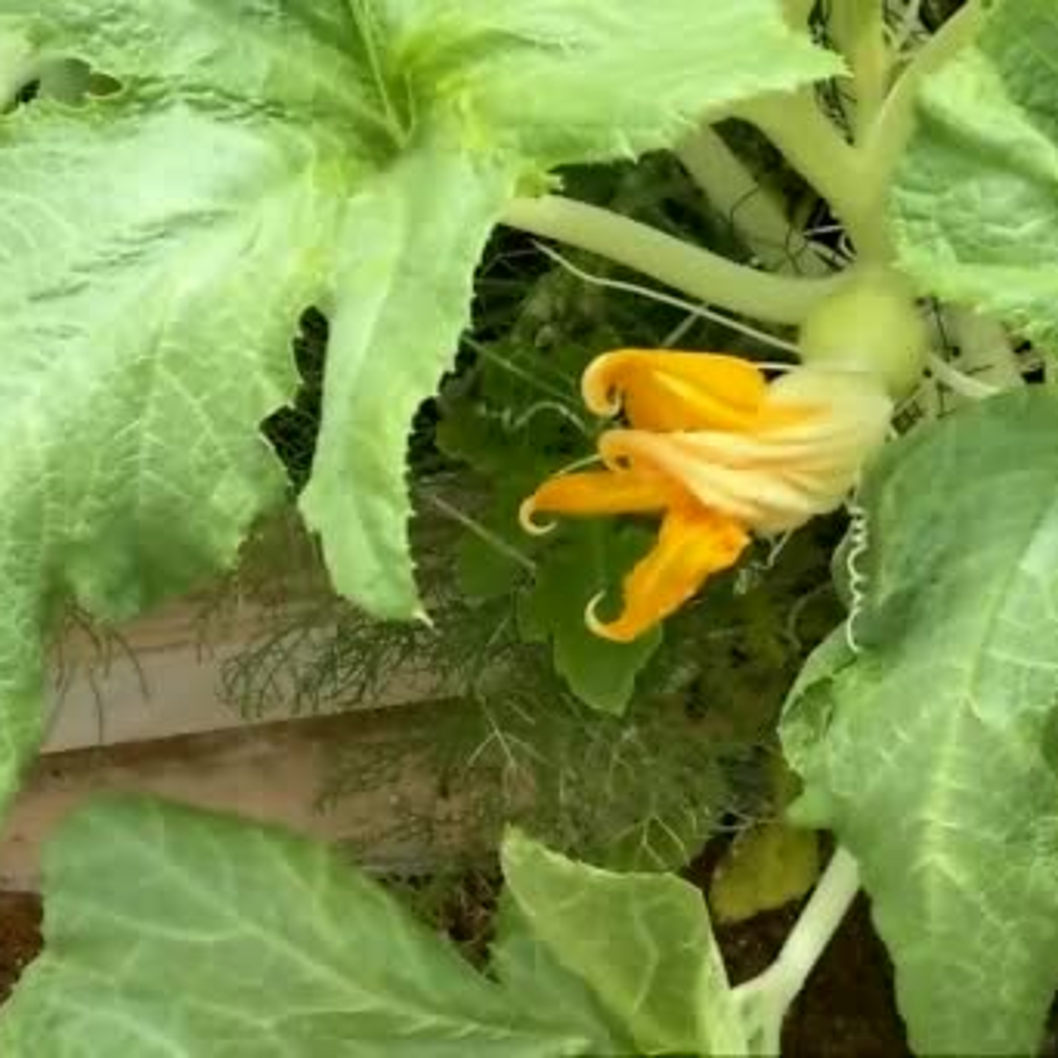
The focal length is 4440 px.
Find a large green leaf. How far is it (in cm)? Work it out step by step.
Position in the image: (394, 357)
Edge pixels: (344, 592), (437, 140)
Span in pixels = √((437 − 344)² + (592 − 140)²) = 461 px
True span ≈ 14.8 cm
Depth = focal length × true span ÷ span in pixels = 4440 × 14.8 ÷ 461 = 142.5 cm
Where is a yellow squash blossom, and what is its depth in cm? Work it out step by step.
Position in the image: (713, 462)
Edge pixels: (533, 530), (883, 388)
Span in pixels = √((883 − 533)² + (530 − 388)²) = 378 px
True span ≈ 12.9 cm
Depth = focal length × true span ÷ span in pixels = 4440 × 12.9 ÷ 378 = 151.5 cm
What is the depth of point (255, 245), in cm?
150.2
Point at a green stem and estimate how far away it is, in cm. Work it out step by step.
Position in the image: (669, 258)
Edge pixels: (505, 205), (815, 307)
Span in pixels = √((815 − 505)² + (307 − 205)²) = 326 px
True span ≈ 11.9 cm
Depth = focal length × true span ÷ span in pixels = 4440 × 11.9 ÷ 326 = 162.1 cm
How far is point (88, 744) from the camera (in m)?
2.07
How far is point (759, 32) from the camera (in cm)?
143.1
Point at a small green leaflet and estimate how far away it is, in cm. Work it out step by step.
Position in the image: (570, 598)
Edge pixels: (580, 524), (601, 709)
Span in pixels = √((601 − 580)² + (709 − 524)²) = 186 px
True span ≈ 7.4 cm
Depth = focal length × true span ÷ span in pixels = 4440 × 7.4 ÷ 186 = 176.6 cm
